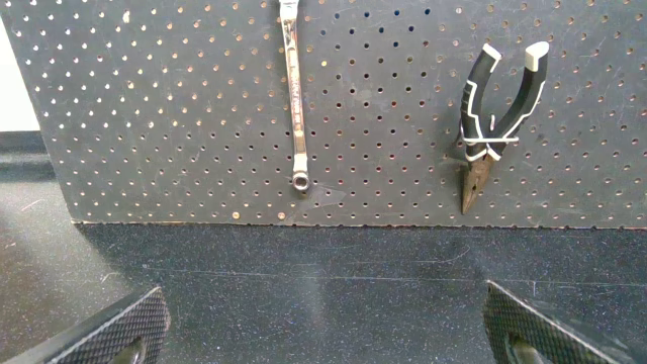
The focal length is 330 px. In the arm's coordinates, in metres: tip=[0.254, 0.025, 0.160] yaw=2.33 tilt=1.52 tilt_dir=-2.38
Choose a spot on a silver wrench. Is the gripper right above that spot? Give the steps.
Silver wrench: at (294, 96)
Where the gripper would land: below the picture
Gap right in the picture ≈ -0.037 m
Gap up in the picture ≈ 0.240 m
Picture right, in the arm's axes = (cos(yaw), sin(yaw)) = (cos(2.33), sin(2.33)) = (-0.688, 0.725)
Picture up, in the arm's axes = (-sin(yaw), cos(yaw)) = (-0.725, -0.688)
Move = gap right · picture right + gap up · picture up = -0.037 · (-0.688, 0.725) + 0.240 · (-0.725, -0.688) = (-0.149, -0.192) m
Target = tip + move = (0.254, 0.025) + (-0.149, -0.192) = (0.105, -0.167) m
Distance to move = √((-0.149)² + (-0.192)²) = 0.243 m
Lined up (within 0.02 m)? 0.243 ≥ 0.02, so no
